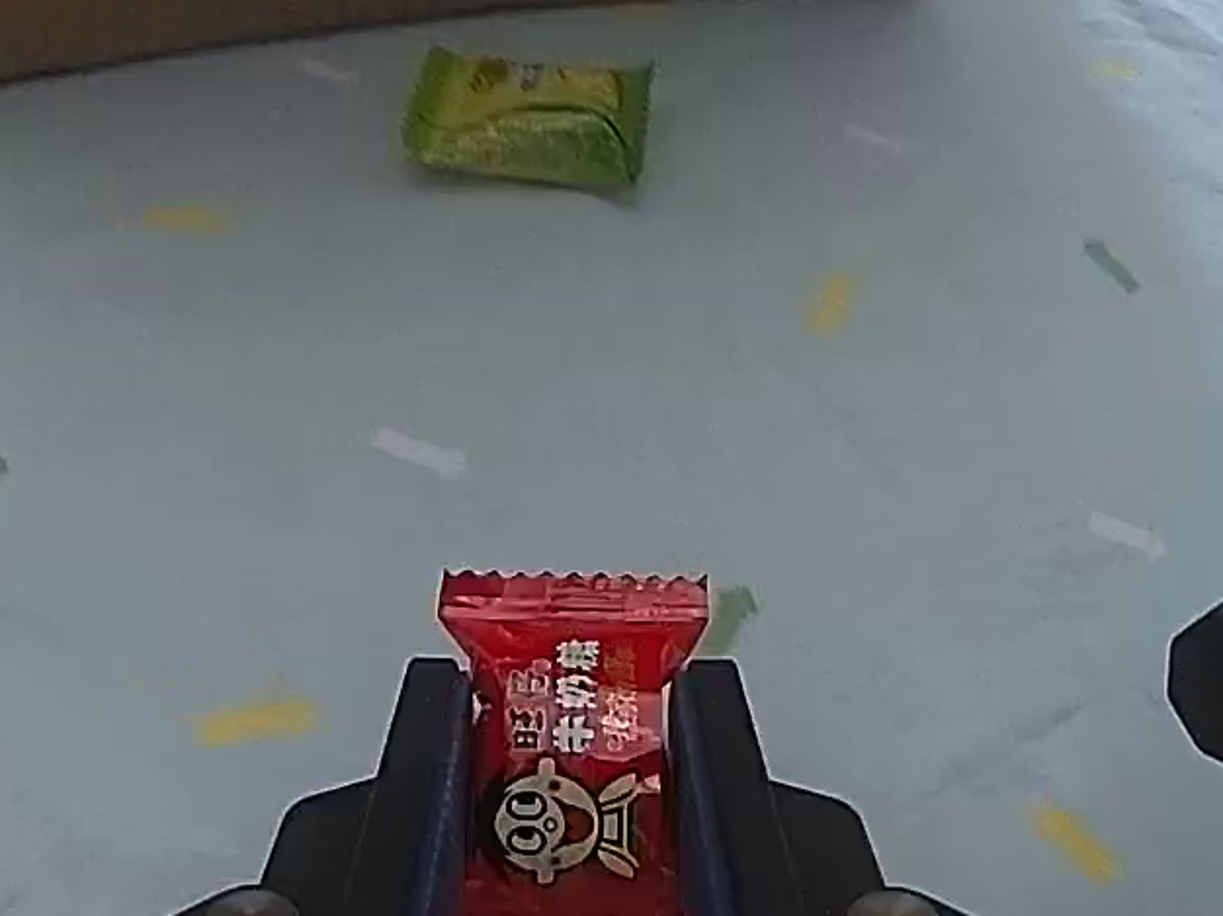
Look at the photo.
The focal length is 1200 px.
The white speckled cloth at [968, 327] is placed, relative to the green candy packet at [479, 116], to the right in this shot.
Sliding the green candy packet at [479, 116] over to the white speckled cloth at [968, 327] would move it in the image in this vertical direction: down.
